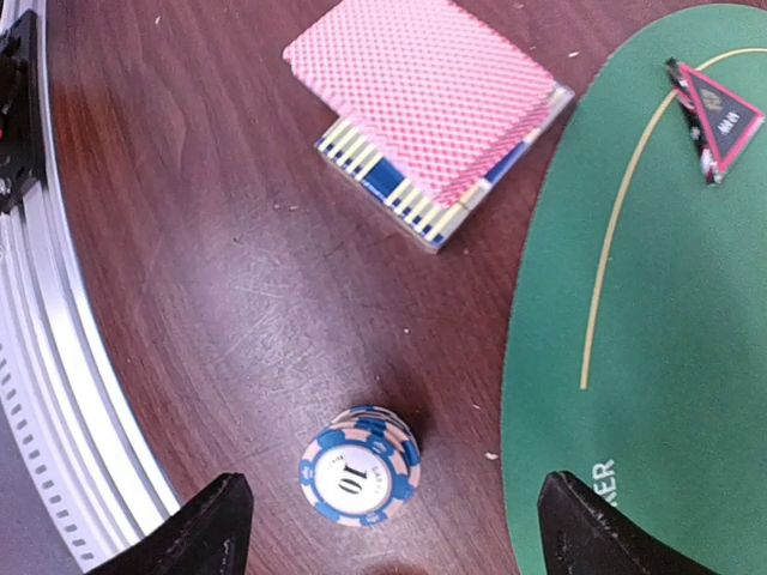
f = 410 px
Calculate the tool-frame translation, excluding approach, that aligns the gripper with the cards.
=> right 0.011 m / up 0.095 m
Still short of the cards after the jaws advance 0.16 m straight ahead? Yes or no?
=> no
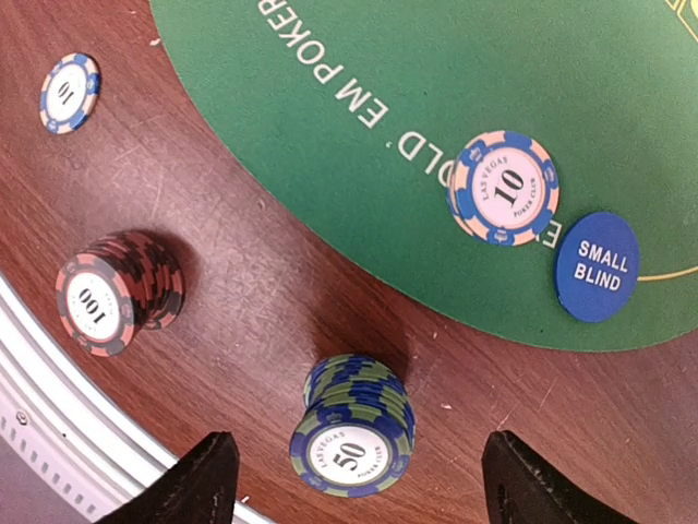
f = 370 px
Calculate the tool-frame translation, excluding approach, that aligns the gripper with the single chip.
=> left 0.136 m / up 0.109 m
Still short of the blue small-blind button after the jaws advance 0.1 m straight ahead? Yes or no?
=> no
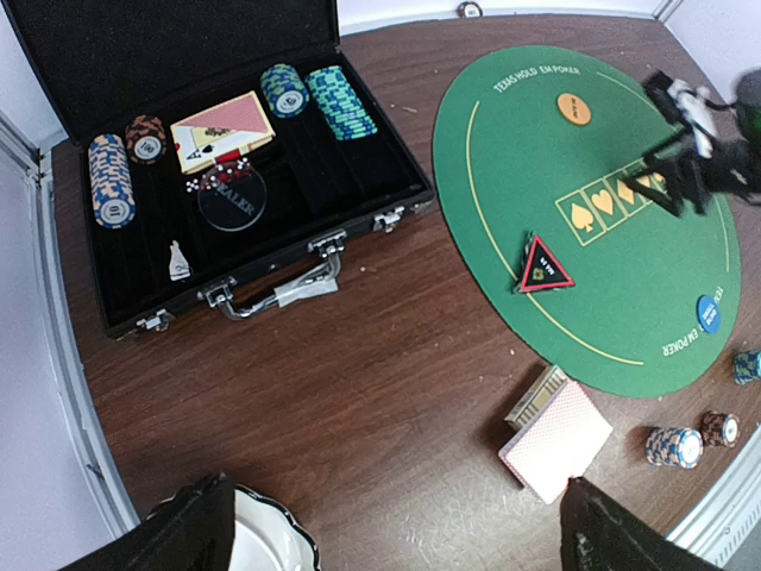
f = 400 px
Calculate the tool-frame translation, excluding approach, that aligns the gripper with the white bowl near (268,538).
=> left 0.084 m / down 0.152 m
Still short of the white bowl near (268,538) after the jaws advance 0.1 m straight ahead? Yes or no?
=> no
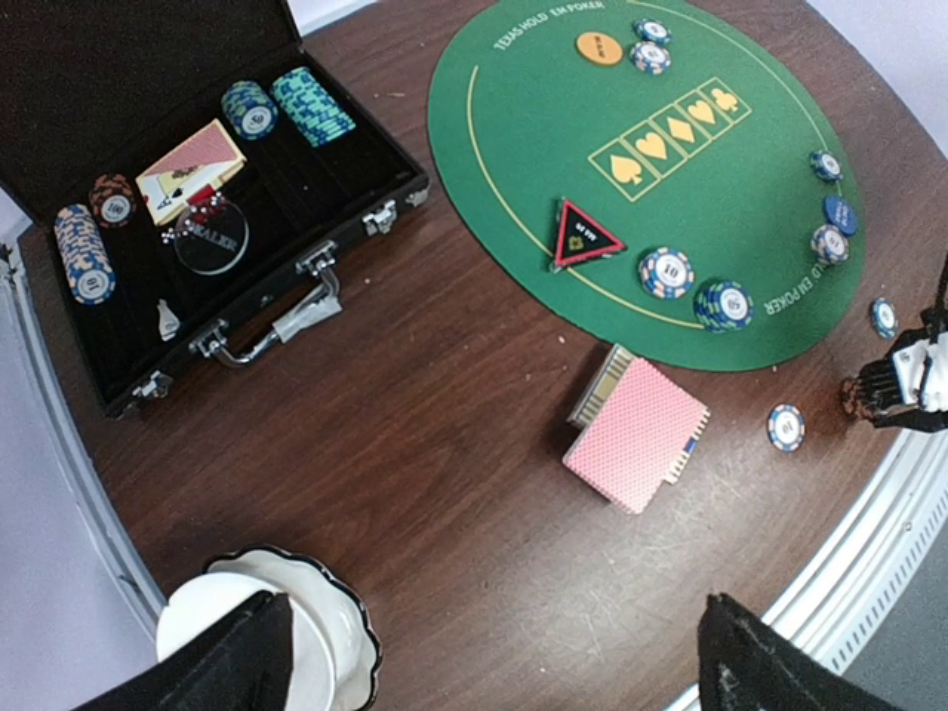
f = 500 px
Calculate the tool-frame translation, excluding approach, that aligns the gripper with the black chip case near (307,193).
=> left 0.142 m / up 0.067 m
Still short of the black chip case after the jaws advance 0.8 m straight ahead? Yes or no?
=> no
